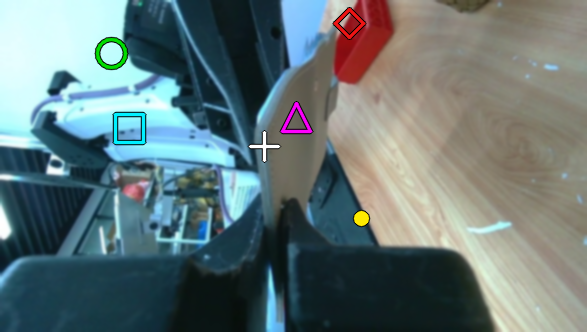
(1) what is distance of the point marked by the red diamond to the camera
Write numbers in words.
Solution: Four hundred five millimetres
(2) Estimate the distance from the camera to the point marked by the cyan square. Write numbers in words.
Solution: Four hundred one millimetres
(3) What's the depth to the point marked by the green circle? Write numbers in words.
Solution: Six hundred sixty-seven millimetres
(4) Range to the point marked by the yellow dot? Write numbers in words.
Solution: Three hundred sixty-eight millimetres
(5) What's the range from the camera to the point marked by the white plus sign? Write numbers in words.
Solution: One hundred three millimetres
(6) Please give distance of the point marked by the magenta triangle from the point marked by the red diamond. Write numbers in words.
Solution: Three hundred thirty-seven millimetres
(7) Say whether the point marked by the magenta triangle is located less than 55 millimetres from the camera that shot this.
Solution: No
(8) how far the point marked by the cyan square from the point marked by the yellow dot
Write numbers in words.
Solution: Three hundred thirty-one millimetres
